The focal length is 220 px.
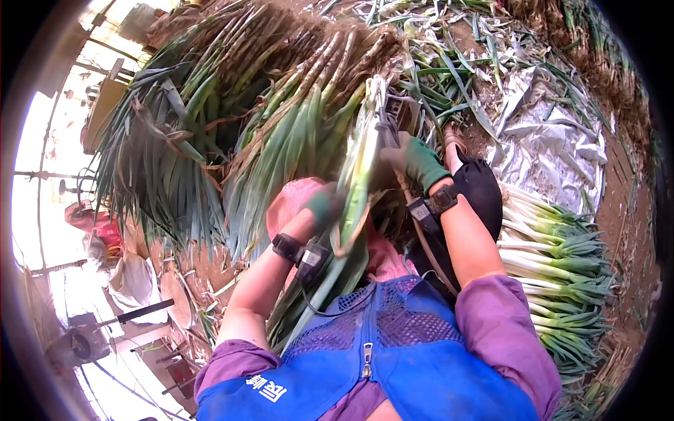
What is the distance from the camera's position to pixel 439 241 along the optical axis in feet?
1.200

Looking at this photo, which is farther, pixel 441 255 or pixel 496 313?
pixel 441 255

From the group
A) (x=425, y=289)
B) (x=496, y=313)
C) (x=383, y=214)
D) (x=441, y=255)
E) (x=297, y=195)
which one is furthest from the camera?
(x=383, y=214)

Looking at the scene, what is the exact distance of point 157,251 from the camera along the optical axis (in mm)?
1172

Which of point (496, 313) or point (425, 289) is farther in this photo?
point (425, 289)

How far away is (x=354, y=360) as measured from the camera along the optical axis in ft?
0.650

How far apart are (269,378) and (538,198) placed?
42.10 inches

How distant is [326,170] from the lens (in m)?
0.595

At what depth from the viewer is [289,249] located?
14.02 inches

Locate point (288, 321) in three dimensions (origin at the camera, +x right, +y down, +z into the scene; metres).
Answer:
(-0.107, 0.214, 0.391)

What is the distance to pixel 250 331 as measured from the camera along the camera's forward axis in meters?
0.258

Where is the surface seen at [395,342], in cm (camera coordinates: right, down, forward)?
(6.3, 14.8, 21.6)

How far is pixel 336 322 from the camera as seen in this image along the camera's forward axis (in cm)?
27.3

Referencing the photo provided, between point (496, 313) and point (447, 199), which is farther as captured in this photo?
point (447, 199)

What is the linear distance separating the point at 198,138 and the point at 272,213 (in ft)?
1.082

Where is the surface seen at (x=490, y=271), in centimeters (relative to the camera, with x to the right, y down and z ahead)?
(24.0, 8.9, 27.7)

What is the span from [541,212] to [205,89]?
128.4 centimetres

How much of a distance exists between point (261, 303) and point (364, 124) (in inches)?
18.06

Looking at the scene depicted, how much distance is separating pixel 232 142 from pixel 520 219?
105.0 cm

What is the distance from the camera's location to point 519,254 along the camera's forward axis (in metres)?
0.555

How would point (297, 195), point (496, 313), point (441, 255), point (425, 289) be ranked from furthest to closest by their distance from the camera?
point (297, 195), point (441, 255), point (425, 289), point (496, 313)

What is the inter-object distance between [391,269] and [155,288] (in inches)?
71.14

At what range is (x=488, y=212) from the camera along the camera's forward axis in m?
0.325
